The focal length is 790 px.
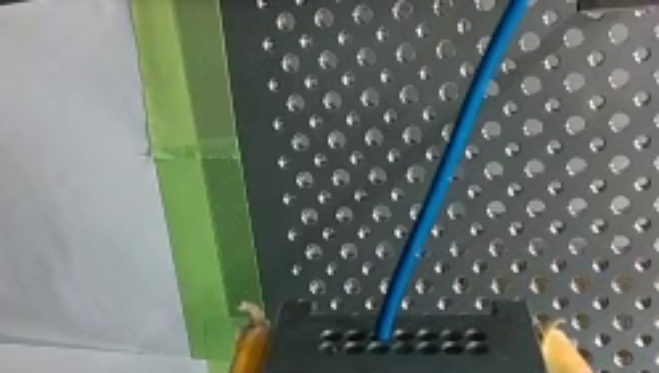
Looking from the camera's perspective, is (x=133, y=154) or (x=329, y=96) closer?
(x=329, y=96)

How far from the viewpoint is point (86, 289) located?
1.590 feet

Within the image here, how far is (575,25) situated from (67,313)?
0.34 metres

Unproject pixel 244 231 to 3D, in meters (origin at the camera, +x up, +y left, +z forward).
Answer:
(-0.025, 0.046, 0.441)

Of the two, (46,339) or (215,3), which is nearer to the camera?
(215,3)

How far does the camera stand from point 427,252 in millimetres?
414

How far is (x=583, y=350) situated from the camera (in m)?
0.40

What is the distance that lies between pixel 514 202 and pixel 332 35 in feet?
0.40

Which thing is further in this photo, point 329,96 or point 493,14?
point 329,96

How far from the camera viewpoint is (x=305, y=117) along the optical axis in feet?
1.37

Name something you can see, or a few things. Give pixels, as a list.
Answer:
- blue cable [464, 125]
- grey connector block [403, 355]

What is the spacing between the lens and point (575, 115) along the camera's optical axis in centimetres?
37.6

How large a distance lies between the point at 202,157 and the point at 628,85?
22.2 centimetres

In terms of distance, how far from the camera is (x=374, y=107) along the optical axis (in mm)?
405

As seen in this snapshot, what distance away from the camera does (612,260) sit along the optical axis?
38.5 cm

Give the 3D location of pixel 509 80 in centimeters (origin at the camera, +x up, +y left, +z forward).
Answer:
(5.1, -8.6, 38.2)

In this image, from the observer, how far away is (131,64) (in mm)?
442

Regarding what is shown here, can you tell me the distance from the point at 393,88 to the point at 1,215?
0.25m
